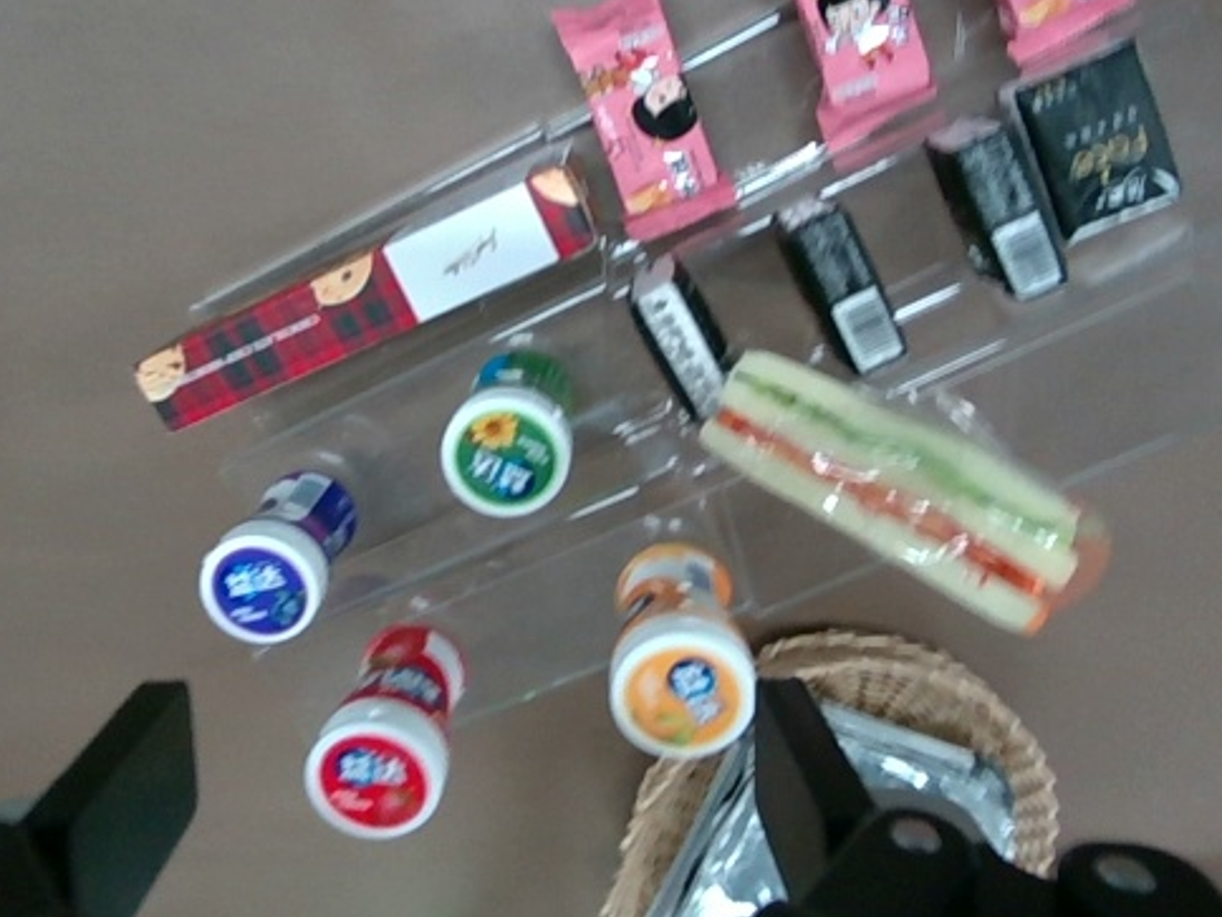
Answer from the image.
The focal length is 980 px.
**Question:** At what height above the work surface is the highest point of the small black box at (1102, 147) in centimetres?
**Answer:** 12.2

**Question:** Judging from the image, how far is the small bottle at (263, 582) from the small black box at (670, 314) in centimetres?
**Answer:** 21.6

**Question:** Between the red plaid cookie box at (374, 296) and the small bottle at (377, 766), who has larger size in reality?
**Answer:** red plaid cookie box

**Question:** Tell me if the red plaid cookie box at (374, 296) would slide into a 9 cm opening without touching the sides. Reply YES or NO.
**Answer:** YES

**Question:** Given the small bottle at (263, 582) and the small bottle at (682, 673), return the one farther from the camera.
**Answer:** small bottle at (263, 582)

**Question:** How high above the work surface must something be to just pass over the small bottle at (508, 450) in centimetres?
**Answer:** 17.3

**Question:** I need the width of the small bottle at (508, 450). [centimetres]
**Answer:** 5.3

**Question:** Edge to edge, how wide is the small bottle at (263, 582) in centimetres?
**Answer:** 4.8

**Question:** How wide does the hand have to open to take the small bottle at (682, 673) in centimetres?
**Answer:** 5.0

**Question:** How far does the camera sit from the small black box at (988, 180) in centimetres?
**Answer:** 39.5

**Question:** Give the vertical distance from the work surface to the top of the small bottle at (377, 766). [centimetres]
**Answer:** 23.3

